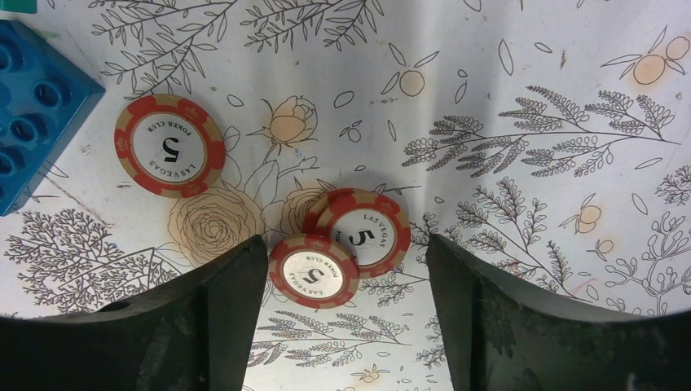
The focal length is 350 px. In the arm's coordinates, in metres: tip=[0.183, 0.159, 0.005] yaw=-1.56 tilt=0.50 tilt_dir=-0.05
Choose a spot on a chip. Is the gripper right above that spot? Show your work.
Chip: at (169, 140)
Going straight down, the gripper lands at: (347, 242)
Gap right in the image ≈ -0.066 m
Gap up in the image ≈ 0.046 m
Image right, in the arm's axes = (cos(yaw), sin(yaw)) = (cos(-1.56), sin(-1.56)) = (0.011, -1.000)
Image up, in the arm's axes = (-sin(yaw), cos(yaw)) = (1.000, 0.011)
Move = gap right × image right + gap up × image up = -0.066 × (0.011, -1.000) + 0.046 × (1.000, 0.011) = (0.045, 0.067) m
New position = tip + move = (0.183, 0.159) + (0.045, 0.067) = (0.228, 0.226) m
Length of the move = √(0.045² + 0.067²) = 0.081 m
Lined up (within 0.02 m)? 0.081 ≥ 0.02, so no
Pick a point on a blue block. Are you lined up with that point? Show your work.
Blue block: at (51, 95)
Going straight down, the gripper lands at: (347, 242)
Gap right in the image ≈ -0.096 m
Gap up in the image ≈ 0.063 m
Image right, in the arm's axes = (cos(yaw), sin(yaw)) = (cos(-1.56), sin(-1.56)) = (0.011, -1.000)
Image up, in the arm's axes = (-sin(yaw), cos(yaw)) = (1.000, 0.011)
Move = gap right × image right + gap up × image up = -0.096 × (0.011, -1.000) + 0.063 × (1.000, 0.011) = (0.062, 0.097) m
New position = tip + move = (0.183, 0.159) + (0.062, 0.097) = (0.245, 0.256) m
Length of the move = √(0.062² + 0.097²) = 0.115 m
Lined up (within 0.02 m)? 0.115 ≥ 0.02, so no
